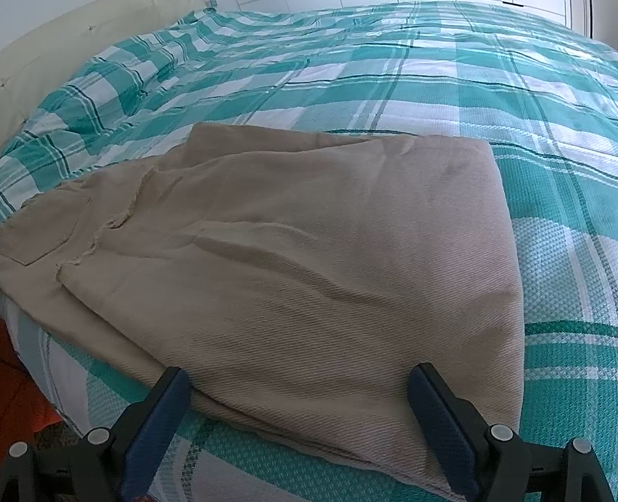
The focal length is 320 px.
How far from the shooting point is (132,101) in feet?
2.362

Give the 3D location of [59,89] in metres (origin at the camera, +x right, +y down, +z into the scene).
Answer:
(-0.634, -0.447, 0.554)

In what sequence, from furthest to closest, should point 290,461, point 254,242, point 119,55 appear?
point 119,55 → point 254,242 → point 290,461

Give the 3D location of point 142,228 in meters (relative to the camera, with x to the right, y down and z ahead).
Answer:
(-0.133, -0.021, 0.231)

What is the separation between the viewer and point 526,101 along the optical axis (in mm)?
281

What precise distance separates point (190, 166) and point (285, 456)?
0.279 m

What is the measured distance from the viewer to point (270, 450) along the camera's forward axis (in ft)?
0.341

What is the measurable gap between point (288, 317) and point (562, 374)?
0.411 ft

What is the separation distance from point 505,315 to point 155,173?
333 millimetres

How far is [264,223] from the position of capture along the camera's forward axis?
182 mm

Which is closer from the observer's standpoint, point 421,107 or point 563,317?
point 563,317

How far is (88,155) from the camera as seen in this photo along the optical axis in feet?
1.892

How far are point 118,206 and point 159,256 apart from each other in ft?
0.473

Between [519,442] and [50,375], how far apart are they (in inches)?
10.01

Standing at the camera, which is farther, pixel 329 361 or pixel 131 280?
pixel 131 280

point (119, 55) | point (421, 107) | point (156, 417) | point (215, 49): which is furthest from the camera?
point (215, 49)

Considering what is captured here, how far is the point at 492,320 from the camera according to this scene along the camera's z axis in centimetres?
11.5

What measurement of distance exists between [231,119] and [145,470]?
418 millimetres

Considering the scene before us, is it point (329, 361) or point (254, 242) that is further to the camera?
point (254, 242)

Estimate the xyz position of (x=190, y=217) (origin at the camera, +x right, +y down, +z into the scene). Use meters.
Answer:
(-0.086, -0.026, 0.220)

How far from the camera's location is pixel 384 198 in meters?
0.166

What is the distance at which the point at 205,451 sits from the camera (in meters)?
0.106

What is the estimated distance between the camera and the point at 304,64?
508 mm
